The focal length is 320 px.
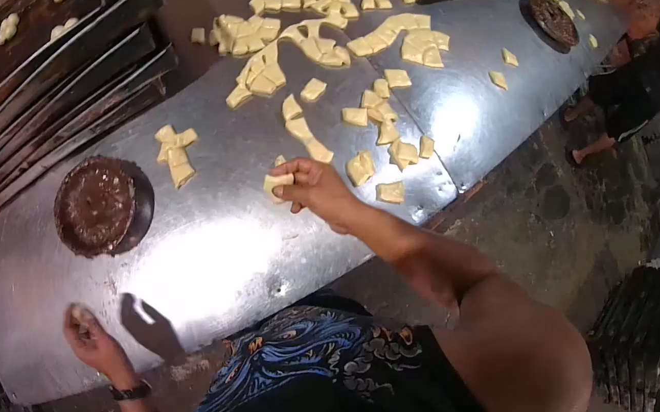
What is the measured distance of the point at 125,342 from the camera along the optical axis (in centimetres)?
44.5

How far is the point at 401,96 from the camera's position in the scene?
24.10 inches

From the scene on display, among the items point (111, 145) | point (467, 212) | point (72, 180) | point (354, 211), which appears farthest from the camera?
point (467, 212)

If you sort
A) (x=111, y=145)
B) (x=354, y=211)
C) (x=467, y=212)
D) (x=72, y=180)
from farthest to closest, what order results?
(x=467, y=212) > (x=111, y=145) > (x=72, y=180) > (x=354, y=211)

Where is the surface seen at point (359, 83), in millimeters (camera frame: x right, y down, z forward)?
(64, -246, 604)

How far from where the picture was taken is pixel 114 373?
308mm

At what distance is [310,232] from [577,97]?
6.896 feet

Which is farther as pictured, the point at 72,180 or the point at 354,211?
the point at 72,180

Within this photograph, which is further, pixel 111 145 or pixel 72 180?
pixel 111 145

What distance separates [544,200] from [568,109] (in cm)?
71.8

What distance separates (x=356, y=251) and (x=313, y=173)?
0.616 ft

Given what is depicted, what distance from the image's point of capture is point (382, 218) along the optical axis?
0.377m

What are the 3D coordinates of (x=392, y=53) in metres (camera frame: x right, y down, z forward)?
(0.147, -0.329, 0.625)

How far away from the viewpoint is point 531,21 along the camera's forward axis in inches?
28.70

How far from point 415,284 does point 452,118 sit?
396 millimetres

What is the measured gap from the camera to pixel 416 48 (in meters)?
0.633

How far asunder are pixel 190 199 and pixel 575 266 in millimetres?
2060

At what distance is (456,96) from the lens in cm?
63.1

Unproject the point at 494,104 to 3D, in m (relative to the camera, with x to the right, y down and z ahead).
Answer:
(0.401, -0.228, 0.648)

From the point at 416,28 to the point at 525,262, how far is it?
1399 mm

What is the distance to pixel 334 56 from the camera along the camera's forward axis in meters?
0.602

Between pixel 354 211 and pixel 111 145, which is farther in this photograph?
pixel 111 145

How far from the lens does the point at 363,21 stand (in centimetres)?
63.1
